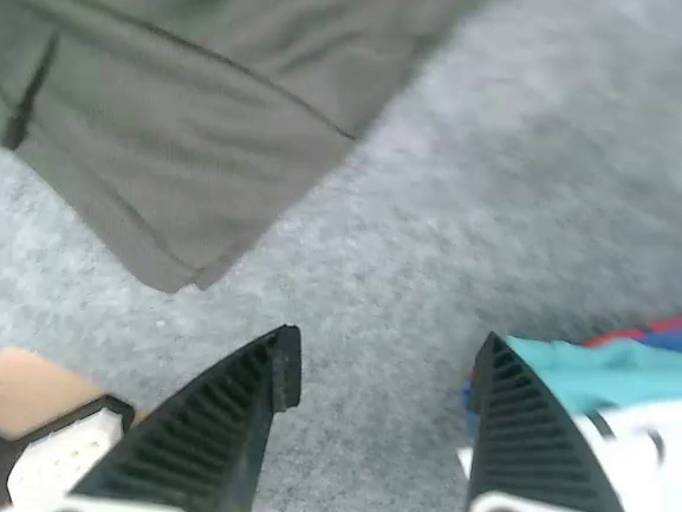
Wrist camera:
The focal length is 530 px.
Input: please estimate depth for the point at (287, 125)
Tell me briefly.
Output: I'd say 8.0 in.
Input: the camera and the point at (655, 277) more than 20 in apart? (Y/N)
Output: N.
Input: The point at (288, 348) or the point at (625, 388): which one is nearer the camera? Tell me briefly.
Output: The closer one is the point at (288, 348).
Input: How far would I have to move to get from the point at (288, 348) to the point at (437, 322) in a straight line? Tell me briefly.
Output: approx 4.9 in
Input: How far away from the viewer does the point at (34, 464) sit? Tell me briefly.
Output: Estimated at 9.7 in.
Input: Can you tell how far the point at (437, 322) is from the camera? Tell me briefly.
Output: The point at (437, 322) sits about 9.4 in away.
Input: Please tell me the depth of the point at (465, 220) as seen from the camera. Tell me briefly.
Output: 8.7 in from the camera.
